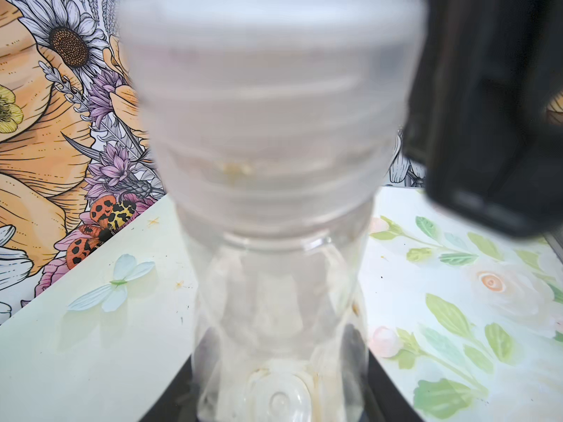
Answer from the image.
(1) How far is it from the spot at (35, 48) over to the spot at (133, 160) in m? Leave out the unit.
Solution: 0.211
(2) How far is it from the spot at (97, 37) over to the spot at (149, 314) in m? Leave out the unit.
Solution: 0.458
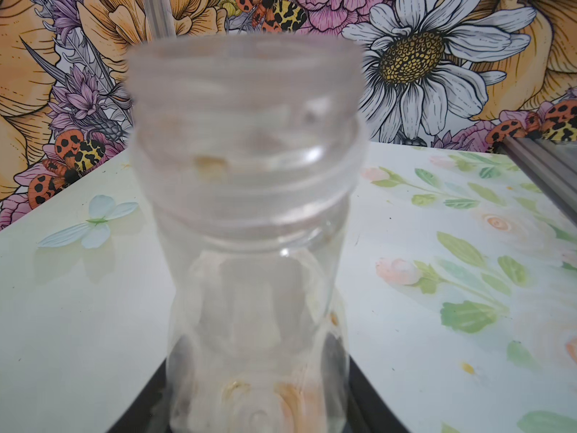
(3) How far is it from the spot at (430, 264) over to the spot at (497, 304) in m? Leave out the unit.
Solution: 0.059
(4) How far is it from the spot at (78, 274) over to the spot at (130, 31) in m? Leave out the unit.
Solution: 0.460
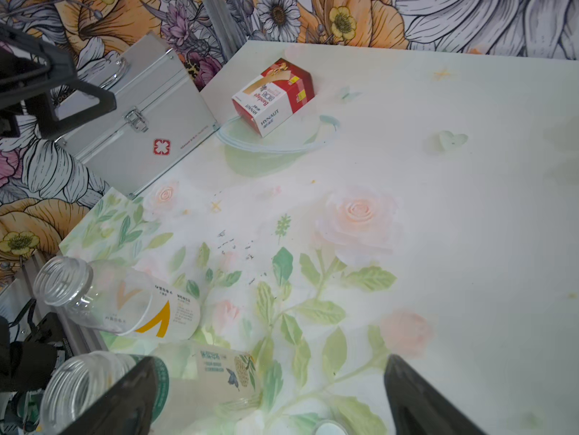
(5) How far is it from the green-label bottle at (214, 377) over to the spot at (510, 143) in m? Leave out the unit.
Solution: 0.433
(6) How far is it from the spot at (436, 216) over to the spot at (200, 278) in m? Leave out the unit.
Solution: 0.339
